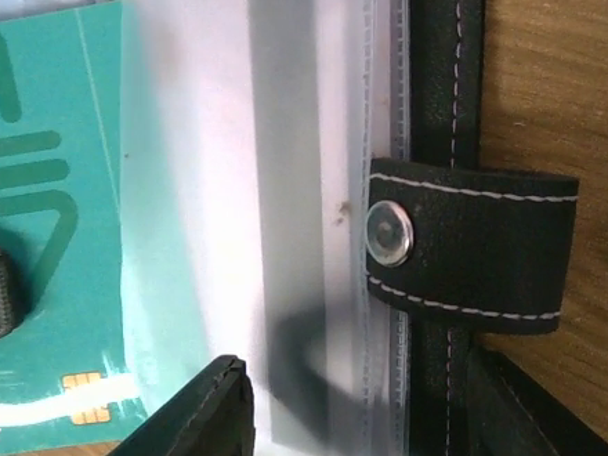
**To tap the teal credit card at (15, 98) on the edge farthest from the gripper, which edge should the gripper aim for, left or right as seen by the camera?**
Left.

**Pulling the teal credit card at (15, 98) to centre it in the picture: is the leading edge its left or right side?**
Right.

